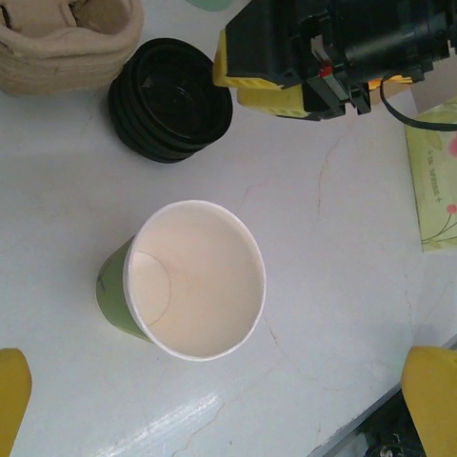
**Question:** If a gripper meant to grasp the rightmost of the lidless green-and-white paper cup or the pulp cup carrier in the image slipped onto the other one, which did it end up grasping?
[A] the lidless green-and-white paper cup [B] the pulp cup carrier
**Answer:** [B]

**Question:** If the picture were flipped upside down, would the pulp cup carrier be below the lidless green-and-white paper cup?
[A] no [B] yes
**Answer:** [B]

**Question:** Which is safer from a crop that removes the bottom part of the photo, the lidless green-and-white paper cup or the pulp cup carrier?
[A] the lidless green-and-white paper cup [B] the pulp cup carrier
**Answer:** [B]

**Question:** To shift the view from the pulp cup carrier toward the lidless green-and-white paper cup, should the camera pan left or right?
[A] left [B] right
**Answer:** [B]

